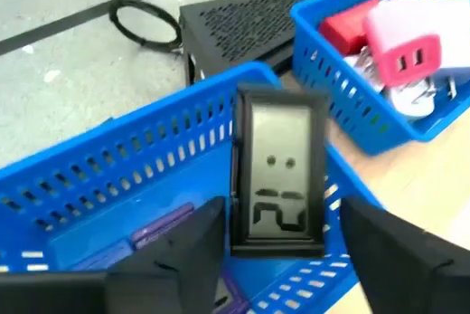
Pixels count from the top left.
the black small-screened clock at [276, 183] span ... 5.4 centimetres.
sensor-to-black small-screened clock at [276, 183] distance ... 9.7 centimetres.
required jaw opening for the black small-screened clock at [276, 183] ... 2.9 centimetres.
